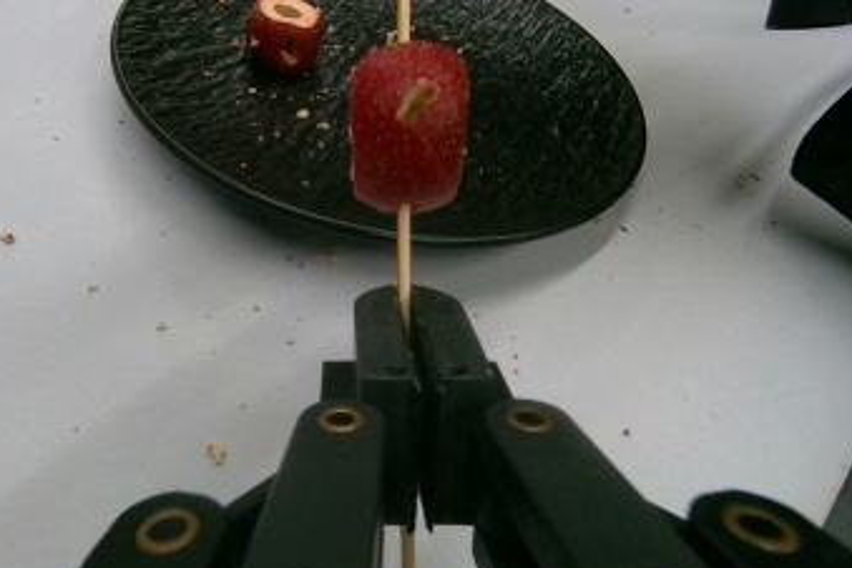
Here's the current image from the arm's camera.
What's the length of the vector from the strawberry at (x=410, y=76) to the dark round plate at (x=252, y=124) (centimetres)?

12.4 centimeters.

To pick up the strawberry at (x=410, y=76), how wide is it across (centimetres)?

1.8 centimeters.

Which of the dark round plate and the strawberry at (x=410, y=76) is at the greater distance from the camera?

The dark round plate.

